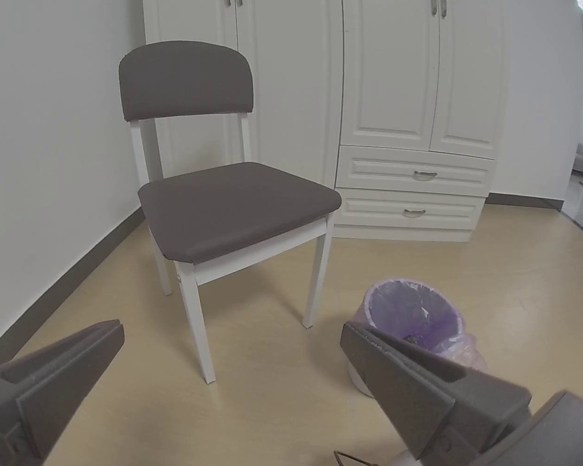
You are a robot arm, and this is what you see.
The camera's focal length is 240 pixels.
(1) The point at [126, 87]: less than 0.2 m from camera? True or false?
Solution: false
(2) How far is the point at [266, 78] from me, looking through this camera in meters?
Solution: 0.811 m
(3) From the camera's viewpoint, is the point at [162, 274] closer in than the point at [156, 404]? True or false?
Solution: false
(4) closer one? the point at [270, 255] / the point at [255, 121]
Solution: the point at [270, 255]
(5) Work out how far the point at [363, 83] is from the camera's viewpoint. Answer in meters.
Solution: 0.829 m
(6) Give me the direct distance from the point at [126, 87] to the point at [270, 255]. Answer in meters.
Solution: 0.517 m
